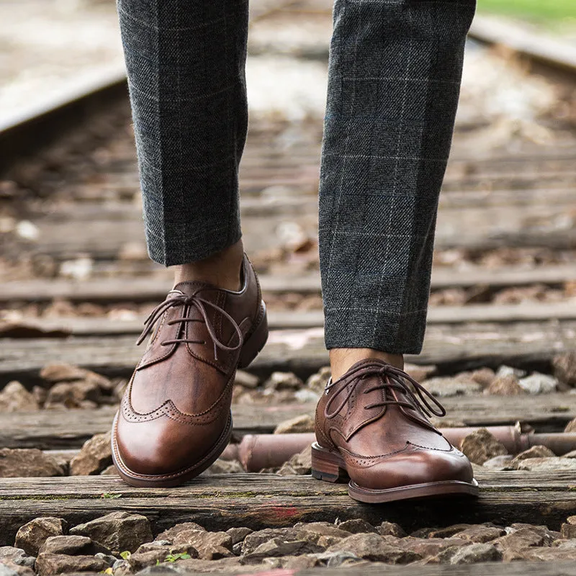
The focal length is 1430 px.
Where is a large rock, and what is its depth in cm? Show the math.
Pixel: (374, 549)
Edge pixels: (331, 546), (420, 558)
Apparent size = sqrt((420 - 331)^2 + (558 - 546)^2) = 90 px
Real size: about 7.2 cm
Distance = focal length * real size / apparent size = 1430 * 7.2 / 90 = 114.4 cm
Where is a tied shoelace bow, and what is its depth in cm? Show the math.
Pixel: (386, 384)
Edge pixels: (328, 384), (443, 407)
Apparent size = sqrt((443 - 328)^2 + (407 - 384)^2) = 117 px
Real size: about 10.8 cm
Distance = focal length * real size / apparent size = 1430 * 10.8 / 117 = 132.0 cm
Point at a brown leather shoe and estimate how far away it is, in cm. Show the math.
Pixel: (187, 381)
Edge pixels: (140, 485), (245, 258)
Apparent size = sqrt((245 - 140)^2 + (485 - 258)^2) = 250 px
Real size: about 23.5 cm
Distance = focal length * real size / apparent size = 1430 * 23.5 / 250 = 134.4 cm
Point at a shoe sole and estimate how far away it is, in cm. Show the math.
Pixel: (218, 446)
Edge pixels: (143, 487), (267, 318)
Apparent size = sqrt((267 - 143)^2 + (487 - 318)^2) = 210 px
Real size: about 19.3 cm
Distance = focal length * real size / apparent size = 1430 * 19.3 / 210 = 131.4 cm
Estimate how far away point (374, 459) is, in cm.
126.8
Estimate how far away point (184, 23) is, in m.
1.29
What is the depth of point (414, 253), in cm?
131.9
